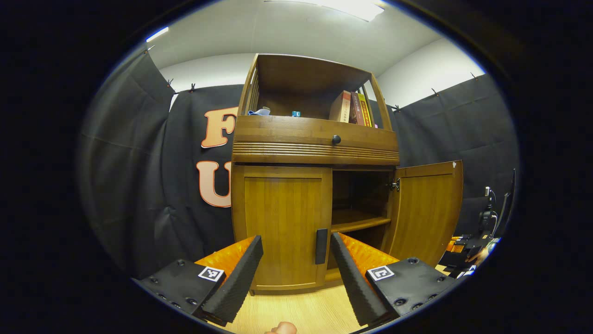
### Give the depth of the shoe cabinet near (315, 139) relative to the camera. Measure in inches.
approx. 16.4 inches

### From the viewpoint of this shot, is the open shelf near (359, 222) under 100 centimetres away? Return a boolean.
true

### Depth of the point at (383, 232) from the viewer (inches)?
approx. 19.2 inches

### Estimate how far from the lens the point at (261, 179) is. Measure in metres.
approx. 0.383 metres

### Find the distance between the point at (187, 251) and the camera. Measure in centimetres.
approx. 65.6 centimetres

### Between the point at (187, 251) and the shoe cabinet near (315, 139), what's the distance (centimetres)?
approx. 112.7 centimetres

